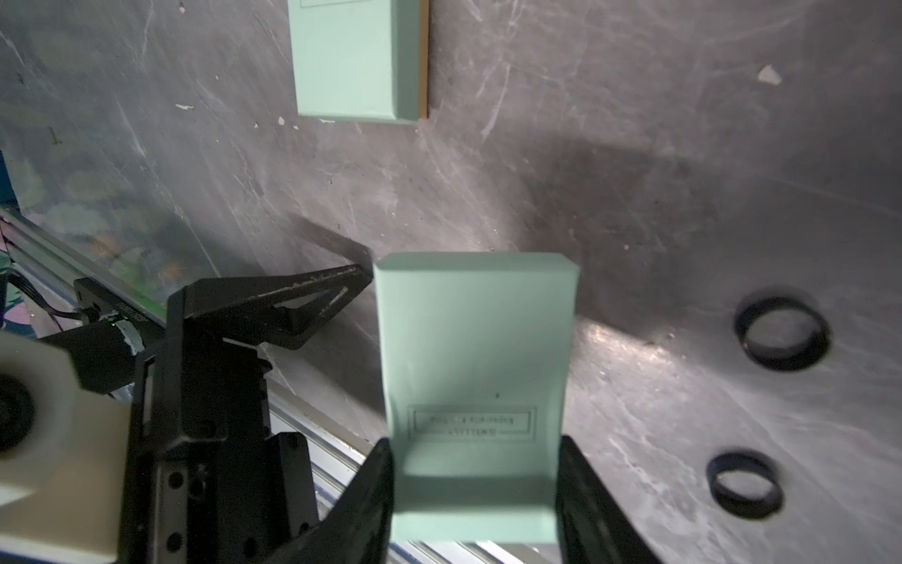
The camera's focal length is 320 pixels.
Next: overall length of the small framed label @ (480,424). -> Approx. 36 millimeters.
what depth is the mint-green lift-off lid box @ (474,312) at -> Approx. 84 millimeters.
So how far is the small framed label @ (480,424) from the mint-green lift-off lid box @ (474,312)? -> Approx. 30 millimeters.
